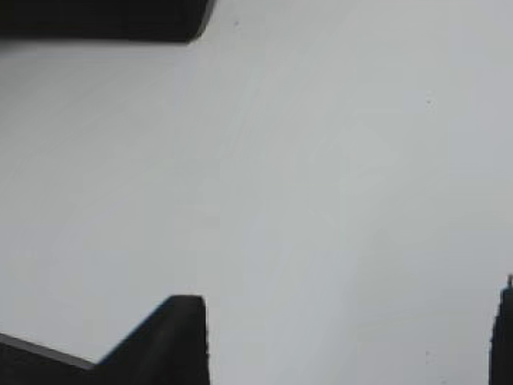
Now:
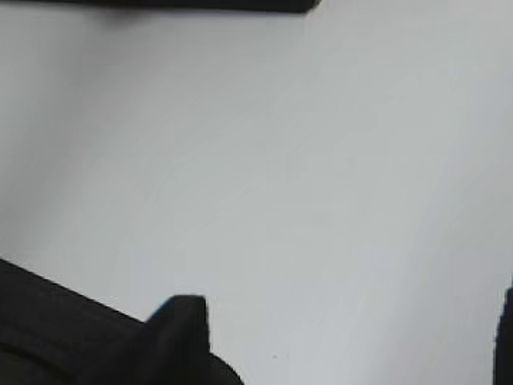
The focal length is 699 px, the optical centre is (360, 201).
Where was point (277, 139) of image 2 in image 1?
[163, 150]
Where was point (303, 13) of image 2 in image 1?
[187, 43]
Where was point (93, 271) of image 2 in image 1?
out of view
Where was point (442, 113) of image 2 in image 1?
[328, 123]
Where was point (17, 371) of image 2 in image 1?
out of view
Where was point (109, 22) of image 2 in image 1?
out of view
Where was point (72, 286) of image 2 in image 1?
out of view
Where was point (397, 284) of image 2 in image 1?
[295, 276]
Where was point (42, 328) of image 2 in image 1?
out of view
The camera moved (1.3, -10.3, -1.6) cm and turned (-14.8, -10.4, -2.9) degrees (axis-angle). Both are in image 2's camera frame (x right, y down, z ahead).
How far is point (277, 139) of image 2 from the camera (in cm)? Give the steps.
In image 1: (163, 150)
Lens distortion: small
Corrected for the turn = (163, 150) rotated by (14.8, 10.4, 2.9) degrees = (296, -42)
Disparity in y = -42 - 139 = -181 px
Pixels from centre = -42 - 201 = -243 px
Depth = (focal length * move down - pixels from centre * move ahead) / disparity = (699 * (-10.3) - (-243) * (-1.6)) / (-181) = (-7199.7 - 388.8) / (-181) = -7588.5 / (-181) = 41.9 cm
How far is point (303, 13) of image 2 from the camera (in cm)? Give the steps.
In image 1: (187, 43)
Lens distortion: small
Corrected for the turn = (187, 43) rotated by (14.8, 10.4, 2.9) degrees = (321, -162)
Disparity in y = -162 - 13 = -175 px
Pixels from centre = -162 - 201 = -363 px
Depth = (focal length * move down - pixels from centre * move ahead) / disparity = (699 * (-10.3) - (-363) * (-1.6)) / (-175) = (-7199.7 - 580.8) / (-175) = -7780.5 / (-175) = 44.5 cm
